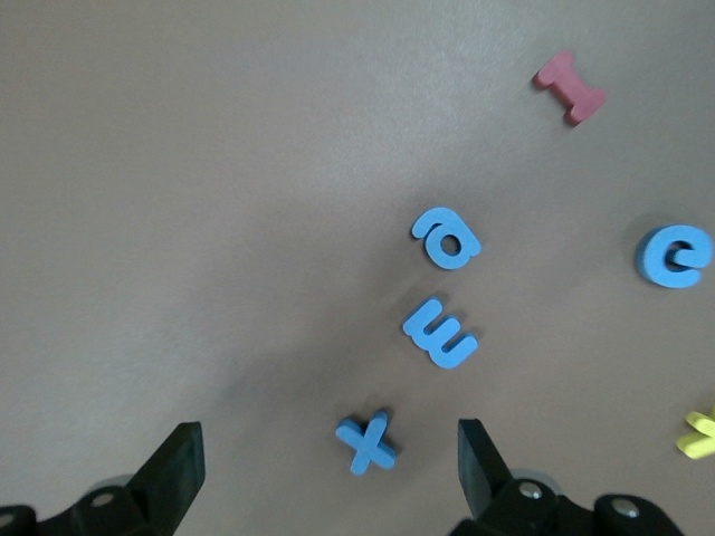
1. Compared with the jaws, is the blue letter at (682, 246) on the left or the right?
right
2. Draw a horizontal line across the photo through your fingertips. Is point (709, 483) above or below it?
below
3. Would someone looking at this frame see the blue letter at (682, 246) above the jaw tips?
yes
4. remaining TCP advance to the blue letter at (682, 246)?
6.1 cm
